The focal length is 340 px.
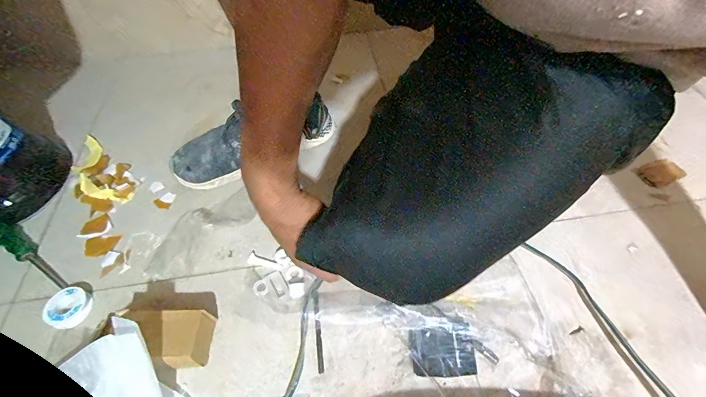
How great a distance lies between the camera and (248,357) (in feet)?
1.383

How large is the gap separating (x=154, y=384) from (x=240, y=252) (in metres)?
0.187

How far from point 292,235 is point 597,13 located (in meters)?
0.287

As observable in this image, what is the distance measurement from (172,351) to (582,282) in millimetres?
528

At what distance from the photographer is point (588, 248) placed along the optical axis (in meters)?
0.492

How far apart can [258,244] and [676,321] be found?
0.550 metres

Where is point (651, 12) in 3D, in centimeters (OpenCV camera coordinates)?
(15.0, -9.3, 17.0)

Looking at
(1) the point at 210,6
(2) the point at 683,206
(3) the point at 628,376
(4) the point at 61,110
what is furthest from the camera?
(1) the point at 210,6

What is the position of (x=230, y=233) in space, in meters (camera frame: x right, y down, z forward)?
(-0.189, 0.054, 0.524)

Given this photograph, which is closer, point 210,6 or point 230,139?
point 230,139

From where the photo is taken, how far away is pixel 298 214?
33.8cm

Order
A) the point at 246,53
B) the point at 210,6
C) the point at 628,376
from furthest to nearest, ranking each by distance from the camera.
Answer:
the point at 210,6 > the point at 628,376 > the point at 246,53

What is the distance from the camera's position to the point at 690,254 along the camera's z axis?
18.56 inches

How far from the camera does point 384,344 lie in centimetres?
42.2

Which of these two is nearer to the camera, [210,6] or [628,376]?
[628,376]

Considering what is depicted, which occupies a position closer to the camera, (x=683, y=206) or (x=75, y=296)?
(x=75, y=296)

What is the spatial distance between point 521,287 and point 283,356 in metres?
0.323

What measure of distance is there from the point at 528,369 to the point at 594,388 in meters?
0.072

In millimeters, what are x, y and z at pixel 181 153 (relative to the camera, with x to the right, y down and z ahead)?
(-287, -75, 567)

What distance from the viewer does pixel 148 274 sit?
1.605 ft

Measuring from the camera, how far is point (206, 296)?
469 millimetres

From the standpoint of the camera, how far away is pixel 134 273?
0.490 metres

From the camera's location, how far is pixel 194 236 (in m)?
0.525
